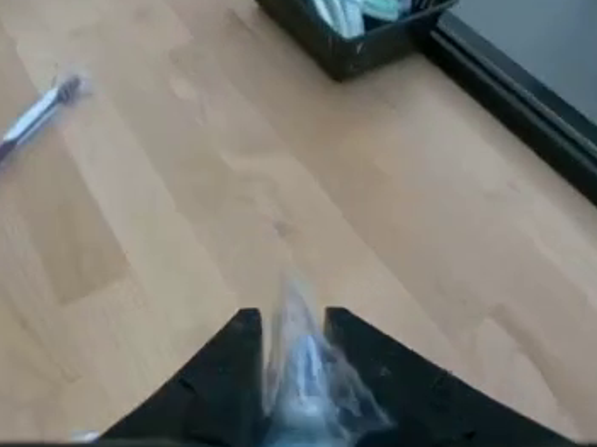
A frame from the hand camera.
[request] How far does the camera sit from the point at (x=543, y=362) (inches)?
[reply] 12.8 in.
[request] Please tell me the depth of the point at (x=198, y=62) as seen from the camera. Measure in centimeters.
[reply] 44.7 cm.
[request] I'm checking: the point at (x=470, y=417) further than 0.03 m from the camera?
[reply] Yes.
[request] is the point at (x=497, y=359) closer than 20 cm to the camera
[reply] No.
